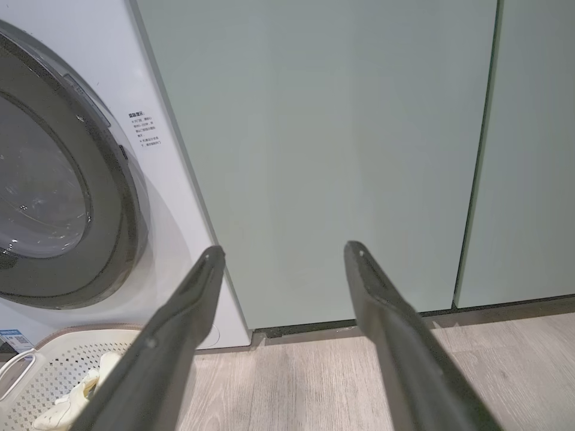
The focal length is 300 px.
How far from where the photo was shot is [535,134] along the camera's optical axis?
0.402m

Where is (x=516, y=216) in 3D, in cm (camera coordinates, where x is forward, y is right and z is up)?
(47.4, 37.5, -0.3)

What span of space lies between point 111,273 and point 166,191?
17.8 centimetres

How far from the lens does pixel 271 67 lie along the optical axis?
0.362 meters

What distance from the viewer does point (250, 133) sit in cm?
40.5

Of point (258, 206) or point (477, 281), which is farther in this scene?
point (477, 281)

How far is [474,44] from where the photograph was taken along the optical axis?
34.8 centimetres

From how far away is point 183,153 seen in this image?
0.428m

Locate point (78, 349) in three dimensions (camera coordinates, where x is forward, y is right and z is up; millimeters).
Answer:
(626, -460, -297)

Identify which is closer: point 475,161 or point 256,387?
point 475,161

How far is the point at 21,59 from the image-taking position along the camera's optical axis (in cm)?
33.1

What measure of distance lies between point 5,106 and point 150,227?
0.860 feet

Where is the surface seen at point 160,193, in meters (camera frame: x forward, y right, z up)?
(0.453, -0.197, 0.033)

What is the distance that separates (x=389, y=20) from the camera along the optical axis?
0.337 metres

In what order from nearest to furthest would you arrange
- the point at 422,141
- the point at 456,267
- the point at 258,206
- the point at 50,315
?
the point at 422,141 → the point at 258,206 → the point at 456,267 → the point at 50,315

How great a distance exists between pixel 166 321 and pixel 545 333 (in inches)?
31.84

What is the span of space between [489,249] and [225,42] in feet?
1.746

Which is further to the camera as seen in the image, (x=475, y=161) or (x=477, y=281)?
(x=477, y=281)

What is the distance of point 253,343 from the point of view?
67.2 cm

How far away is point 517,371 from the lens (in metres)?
0.544

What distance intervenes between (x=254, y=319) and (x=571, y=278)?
2.042 feet

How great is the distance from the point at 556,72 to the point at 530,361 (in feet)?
1.727

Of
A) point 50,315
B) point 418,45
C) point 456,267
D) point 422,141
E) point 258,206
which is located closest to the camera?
point 418,45
